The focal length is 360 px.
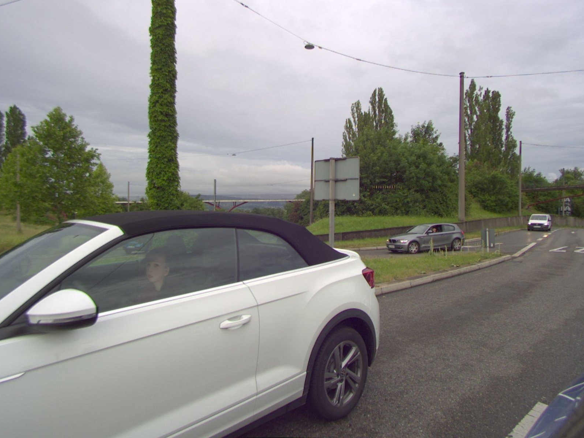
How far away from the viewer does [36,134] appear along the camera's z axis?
88.1 feet

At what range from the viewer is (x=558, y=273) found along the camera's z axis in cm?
1019

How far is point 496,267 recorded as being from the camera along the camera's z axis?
11320 millimetres

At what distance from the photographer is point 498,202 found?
4565cm

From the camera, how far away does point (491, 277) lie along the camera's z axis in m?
9.50

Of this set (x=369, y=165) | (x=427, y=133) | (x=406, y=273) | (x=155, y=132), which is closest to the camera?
(x=406, y=273)

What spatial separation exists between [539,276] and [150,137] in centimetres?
1307

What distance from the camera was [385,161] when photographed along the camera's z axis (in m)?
33.1

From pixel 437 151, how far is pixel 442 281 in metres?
27.0

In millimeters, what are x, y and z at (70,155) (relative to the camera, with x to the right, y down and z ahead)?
(-17778, -4922, 28403)

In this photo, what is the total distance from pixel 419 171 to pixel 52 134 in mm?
29891

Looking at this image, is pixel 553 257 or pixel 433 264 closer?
pixel 433 264

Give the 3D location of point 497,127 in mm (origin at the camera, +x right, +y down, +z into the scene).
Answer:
(43476, -18624, 78059)

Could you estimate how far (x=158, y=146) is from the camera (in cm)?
1333

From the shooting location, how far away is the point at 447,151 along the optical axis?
111ft

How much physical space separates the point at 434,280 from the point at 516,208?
58.3 metres

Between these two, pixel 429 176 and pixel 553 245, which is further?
pixel 429 176

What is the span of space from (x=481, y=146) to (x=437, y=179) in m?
40.8

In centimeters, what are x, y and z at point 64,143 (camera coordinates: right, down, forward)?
(-1825, -579, 2837)

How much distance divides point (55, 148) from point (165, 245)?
101 ft

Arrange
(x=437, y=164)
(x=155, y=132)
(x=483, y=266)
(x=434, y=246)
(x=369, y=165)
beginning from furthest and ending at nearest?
(x=369, y=165), (x=437, y=164), (x=434, y=246), (x=155, y=132), (x=483, y=266)

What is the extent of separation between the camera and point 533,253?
15849mm

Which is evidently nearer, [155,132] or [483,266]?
[483,266]
